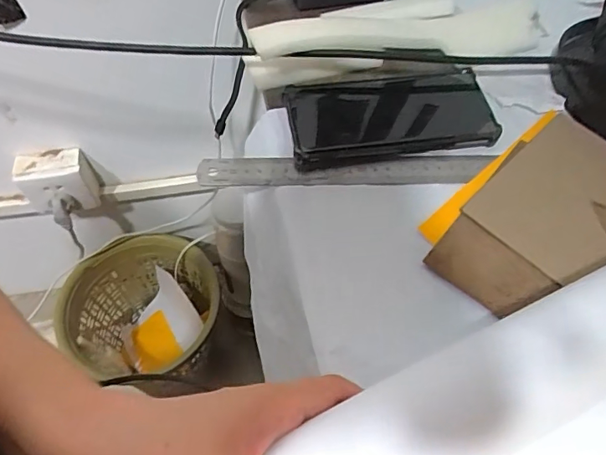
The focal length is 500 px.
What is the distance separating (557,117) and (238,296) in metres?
0.69

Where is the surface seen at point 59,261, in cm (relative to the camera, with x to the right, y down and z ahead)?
(-42.1, 5.9, 86.2)

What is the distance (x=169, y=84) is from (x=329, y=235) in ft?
1.16

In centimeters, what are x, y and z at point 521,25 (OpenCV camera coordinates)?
(20.5, -19.0, 46.8)

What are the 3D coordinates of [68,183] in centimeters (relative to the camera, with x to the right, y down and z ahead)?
(-32.6, -6.1, 69.3)

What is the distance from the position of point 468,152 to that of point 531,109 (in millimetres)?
77

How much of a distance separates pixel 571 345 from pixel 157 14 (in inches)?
19.91

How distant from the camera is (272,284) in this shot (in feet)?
1.24

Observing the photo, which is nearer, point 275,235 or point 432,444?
point 432,444

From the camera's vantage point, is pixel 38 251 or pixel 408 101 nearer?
pixel 408 101

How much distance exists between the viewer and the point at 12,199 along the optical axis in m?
0.75

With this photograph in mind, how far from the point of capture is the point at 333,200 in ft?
1.24

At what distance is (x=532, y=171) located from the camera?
1.249 ft

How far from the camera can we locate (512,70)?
43.4 centimetres

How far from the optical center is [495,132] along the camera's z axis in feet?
1.29

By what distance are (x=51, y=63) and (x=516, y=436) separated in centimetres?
59.3

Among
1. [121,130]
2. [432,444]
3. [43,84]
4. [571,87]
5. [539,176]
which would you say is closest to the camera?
[432,444]

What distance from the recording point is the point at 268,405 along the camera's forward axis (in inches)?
9.05

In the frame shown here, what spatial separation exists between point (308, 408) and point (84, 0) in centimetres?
50.3

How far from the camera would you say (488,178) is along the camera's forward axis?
376 mm

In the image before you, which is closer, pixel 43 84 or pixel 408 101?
pixel 408 101

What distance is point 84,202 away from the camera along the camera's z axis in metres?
0.73

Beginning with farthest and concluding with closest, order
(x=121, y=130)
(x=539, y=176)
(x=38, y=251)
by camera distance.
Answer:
(x=38, y=251) > (x=121, y=130) > (x=539, y=176)
